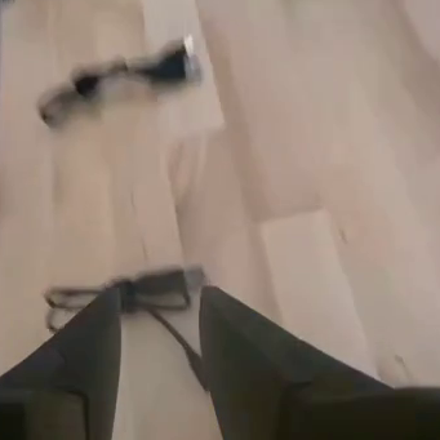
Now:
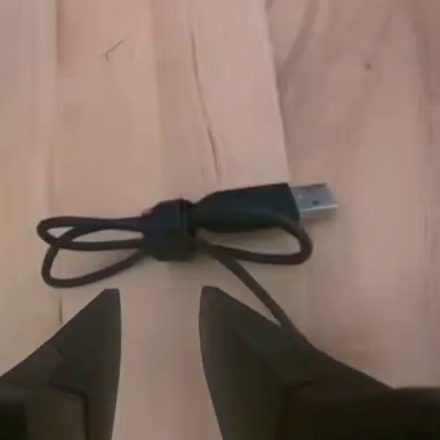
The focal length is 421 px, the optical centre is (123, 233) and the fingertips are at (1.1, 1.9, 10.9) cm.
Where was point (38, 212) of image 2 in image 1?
[42, 285]
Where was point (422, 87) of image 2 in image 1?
[246, 214]
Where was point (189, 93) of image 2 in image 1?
[129, 216]
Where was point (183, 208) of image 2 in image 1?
[126, 280]
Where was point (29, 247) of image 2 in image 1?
[34, 308]
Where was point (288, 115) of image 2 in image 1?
[182, 229]
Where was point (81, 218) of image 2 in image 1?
[70, 287]
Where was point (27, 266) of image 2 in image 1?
[33, 318]
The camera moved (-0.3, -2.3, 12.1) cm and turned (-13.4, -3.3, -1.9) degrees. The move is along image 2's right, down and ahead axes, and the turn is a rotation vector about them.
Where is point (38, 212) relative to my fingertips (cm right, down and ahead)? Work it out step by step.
In image 1: (42, 285)
Lens distortion: small
Corrected for the turn = (42, 285) rotated by (13.4, 3.3, 1.9) degrees = (67, 184)
Disparity in x = 67 − 38 = 29 px
Pixels from centre = 67 − 123 = -56 px
Depth = (focal length × move right − pixels from centre × move ahead) / disparity = (421 × (-0.3) − (-56) × 12.1) / 29 = (-126.3 − (-677.6)) / 29 = 551.3 / 29 = 19.0 cm
Right of the camera = (x − centre x) × depth / focal length = (38 − 123) × 19.0 / 421 = -3.8 cm
Down from the camera = (y − centre y) × depth / focal length = (212 − 233) × 19.0 / 421 = -0.9 cm
Offset = (right, down, depth) − fingertips = (-3.8, -0.9, 19.0) − (1.1, 1.9, 10.9) = (-4.9, -2.8, 8.1) cm
Between the fingers? no
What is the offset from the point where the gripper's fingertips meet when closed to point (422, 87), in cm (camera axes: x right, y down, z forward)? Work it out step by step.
In image 1: (246, 214)
Lens distortion: small
Corrected for the turn = (246, 214) rotated by (13.4, 3.3, 1.9) degrees = (281, 116)
Disparity in x = 281 − 422 = -141 px
Pixels from centre = 281 − 123 = 158 px
Depth = (focal length × move right − pixels from centre × move ahead) / disparity = (421 × (-0.3) − 158 × 12.1) / (-141) = (-126.3 − 1911.8) / (-141) = -2038.1 / (-141) = 14.5 cm
Right of the camera = (x − centre x) × depth / focal length = (422 − 123) × 14.5 / 421 = 10.3 cm
Down from the camera = (y − centre y) × depth / focal length = (87 − 233) × 14.5 / 421 = -5.0 cm
Offset = (right, down, depth) − fingertips = (10.3, -5.0, 14.5) − (1.1, 1.9, 10.9) = (9.2, -6.9, 3.6) cm
Between the fingers? no
